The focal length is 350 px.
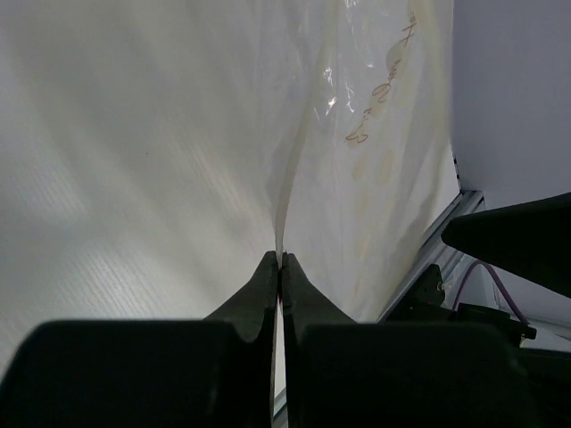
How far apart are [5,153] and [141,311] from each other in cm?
13.1

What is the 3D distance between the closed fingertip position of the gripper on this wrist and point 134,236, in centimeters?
14.4

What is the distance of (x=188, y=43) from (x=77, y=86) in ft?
0.29

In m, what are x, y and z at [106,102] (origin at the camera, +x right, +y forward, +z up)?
(-0.120, 0.230, 0.077)

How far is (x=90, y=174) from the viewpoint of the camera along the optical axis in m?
0.23

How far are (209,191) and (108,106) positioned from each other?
0.09 metres

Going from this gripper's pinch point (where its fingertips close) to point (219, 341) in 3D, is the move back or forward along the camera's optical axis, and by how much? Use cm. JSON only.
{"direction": "back", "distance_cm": 11.3}

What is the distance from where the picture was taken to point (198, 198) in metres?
0.28

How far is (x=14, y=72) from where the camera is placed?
0.651 feet

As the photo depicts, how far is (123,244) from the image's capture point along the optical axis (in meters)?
0.24

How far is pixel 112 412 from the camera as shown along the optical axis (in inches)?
1.17

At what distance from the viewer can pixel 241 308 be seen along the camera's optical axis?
3.43 inches

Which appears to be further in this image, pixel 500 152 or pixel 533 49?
pixel 500 152

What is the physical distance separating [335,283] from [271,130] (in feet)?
0.61

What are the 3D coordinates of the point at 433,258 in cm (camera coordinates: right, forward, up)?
(22.4, 53.2, -6.3)

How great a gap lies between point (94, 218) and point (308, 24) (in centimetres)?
26.2

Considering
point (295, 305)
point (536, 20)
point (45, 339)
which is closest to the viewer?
point (45, 339)

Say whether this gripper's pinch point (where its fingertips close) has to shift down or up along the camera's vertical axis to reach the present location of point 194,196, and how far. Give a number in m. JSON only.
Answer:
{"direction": "up", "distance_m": 0.036}

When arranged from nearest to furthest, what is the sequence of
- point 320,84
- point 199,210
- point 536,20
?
point 199,210, point 320,84, point 536,20

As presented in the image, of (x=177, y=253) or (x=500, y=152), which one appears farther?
(x=500, y=152)

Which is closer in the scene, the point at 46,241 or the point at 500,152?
the point at 46,241

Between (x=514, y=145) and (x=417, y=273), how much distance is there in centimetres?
27.8

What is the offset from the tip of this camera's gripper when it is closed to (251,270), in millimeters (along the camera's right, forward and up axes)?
(-30, 165, -29)

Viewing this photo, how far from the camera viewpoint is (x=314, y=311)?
0.280 feet

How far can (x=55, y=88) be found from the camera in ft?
0.69

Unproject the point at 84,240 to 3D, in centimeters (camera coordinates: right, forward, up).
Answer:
(-13.3, 22.6, -1.5)

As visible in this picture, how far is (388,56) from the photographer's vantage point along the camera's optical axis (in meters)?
0.42
